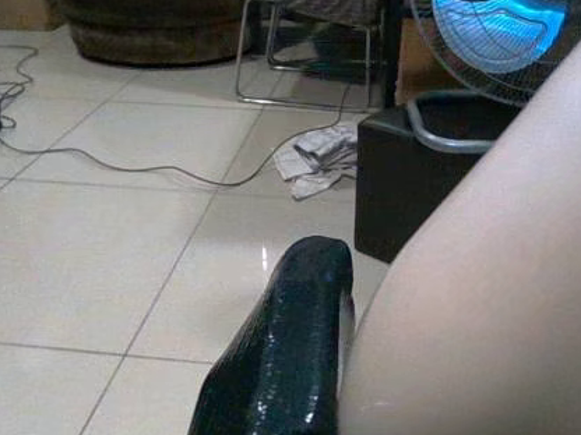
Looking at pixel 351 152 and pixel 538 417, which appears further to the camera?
pixel 351 152

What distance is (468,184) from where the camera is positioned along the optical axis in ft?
0.217

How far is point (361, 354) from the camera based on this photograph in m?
0.062

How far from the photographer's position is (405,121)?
0.915 metres

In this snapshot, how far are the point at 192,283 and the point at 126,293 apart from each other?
11.1 centimetres

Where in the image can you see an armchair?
(144, 6)

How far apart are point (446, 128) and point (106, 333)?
63.2cm

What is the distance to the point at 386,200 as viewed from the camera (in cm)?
97.4

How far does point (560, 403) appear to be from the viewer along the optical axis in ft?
0.199

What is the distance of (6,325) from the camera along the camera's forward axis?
0.969 meters

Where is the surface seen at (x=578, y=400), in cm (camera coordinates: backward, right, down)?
(-6.0, 3.2, 2.1)

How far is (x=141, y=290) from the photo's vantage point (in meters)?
1.018

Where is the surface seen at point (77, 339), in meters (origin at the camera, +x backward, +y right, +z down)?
(-0.940, -0.334, 0.194)

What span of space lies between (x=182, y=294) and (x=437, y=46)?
590 mm

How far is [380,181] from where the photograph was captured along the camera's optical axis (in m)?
0.965

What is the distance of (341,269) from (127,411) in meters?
0.819
